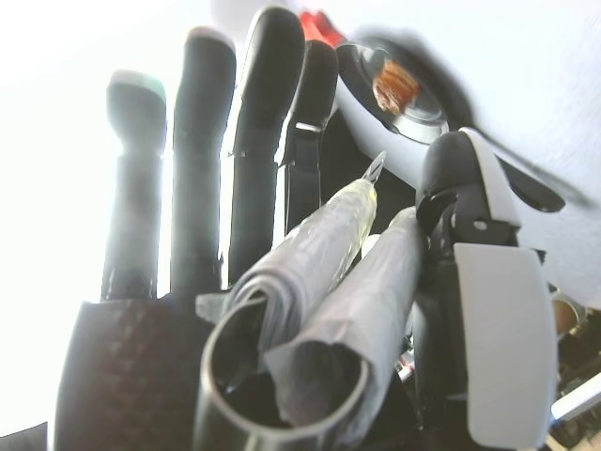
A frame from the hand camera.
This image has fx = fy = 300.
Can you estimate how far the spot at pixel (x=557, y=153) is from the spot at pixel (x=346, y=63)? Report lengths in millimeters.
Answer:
Close to 238 millimeters.
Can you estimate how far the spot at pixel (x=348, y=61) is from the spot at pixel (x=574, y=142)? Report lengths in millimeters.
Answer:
Close to 240 millimeters.
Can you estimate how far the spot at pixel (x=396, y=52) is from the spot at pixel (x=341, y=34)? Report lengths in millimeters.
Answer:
Close to 79 millimeters.
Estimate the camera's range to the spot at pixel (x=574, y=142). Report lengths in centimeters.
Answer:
Somewhere near 21.2 centimeters.
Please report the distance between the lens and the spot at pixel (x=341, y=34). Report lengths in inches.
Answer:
Close to 12.4 inches.
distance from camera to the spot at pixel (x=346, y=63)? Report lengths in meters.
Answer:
Estimated at 0.348 meters.
